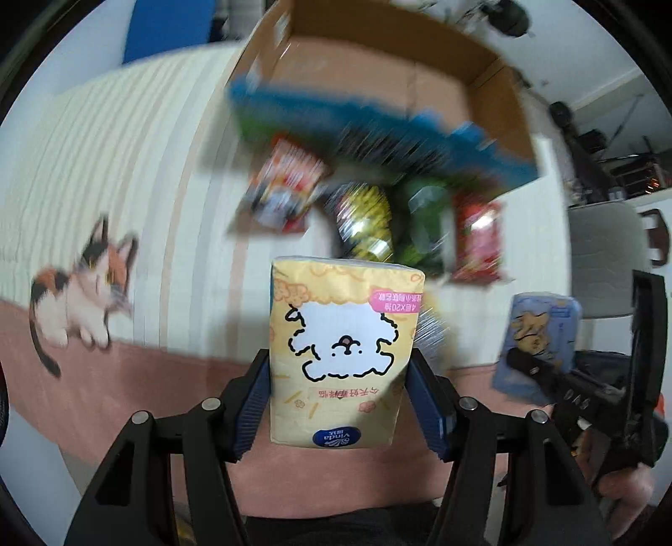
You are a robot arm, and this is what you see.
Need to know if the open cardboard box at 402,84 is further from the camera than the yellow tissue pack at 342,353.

yes

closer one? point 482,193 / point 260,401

point 260,401

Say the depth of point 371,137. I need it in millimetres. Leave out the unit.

214

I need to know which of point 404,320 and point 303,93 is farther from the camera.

point 303,93

